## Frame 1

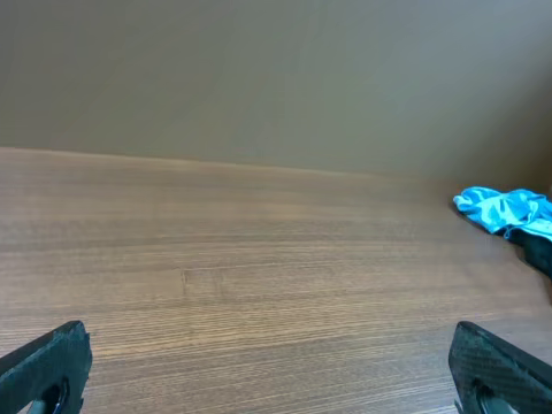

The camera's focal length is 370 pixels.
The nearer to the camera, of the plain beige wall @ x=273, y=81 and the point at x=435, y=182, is the plain beige wall @ x=273, y=81.
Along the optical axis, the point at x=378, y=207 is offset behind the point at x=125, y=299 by 292 millimeters.
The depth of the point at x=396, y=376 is 321 millimeters.
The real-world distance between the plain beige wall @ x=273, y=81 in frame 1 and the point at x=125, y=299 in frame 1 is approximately 410 millimeters.
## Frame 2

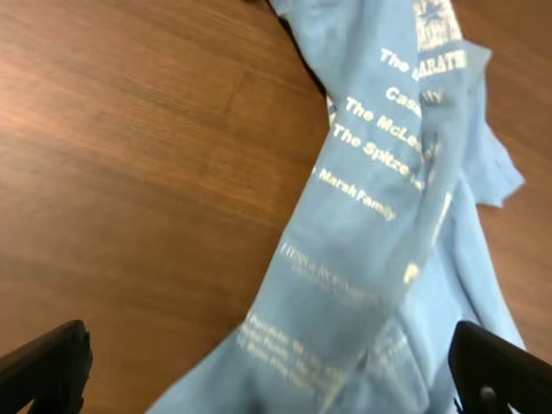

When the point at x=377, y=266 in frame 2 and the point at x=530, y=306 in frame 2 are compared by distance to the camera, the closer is the point at x=377, y=266 in frame 2.
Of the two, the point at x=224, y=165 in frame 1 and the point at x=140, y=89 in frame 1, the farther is the point at x=224, y=165 in frame 1.
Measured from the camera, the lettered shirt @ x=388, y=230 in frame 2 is 254 millimeters away.
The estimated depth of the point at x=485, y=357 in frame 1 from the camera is 80 millimeters.
